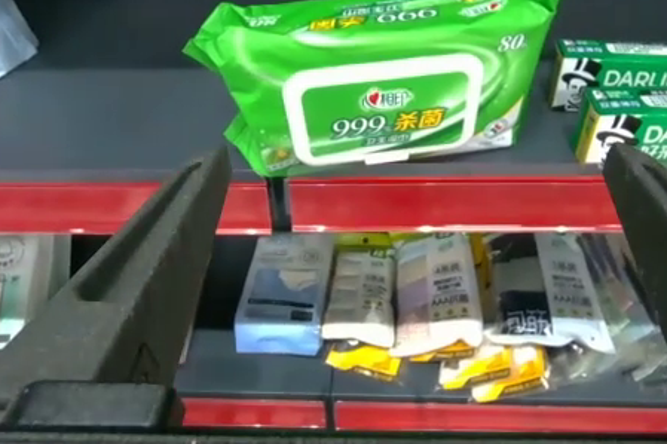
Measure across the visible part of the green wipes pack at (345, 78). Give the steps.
Real span ~ 18.9 cm
Endpoints: (231, 91), (538, 57)
Apparent span = sqrt((538 - 231)**2 + (91 - 57)**2) = 309 px
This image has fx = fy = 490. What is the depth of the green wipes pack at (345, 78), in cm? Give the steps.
Distance = focal length * real span / apparent span = 490 * 18.9 / 309 = 30.0 cm
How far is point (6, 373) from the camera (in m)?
0.07
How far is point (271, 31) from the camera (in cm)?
27.9
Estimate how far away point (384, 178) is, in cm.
35.0
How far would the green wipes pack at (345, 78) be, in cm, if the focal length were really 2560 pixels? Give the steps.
Distance = focal length * real span / apparent span = 2560 * 18.9 / 309 = 156.6 cm
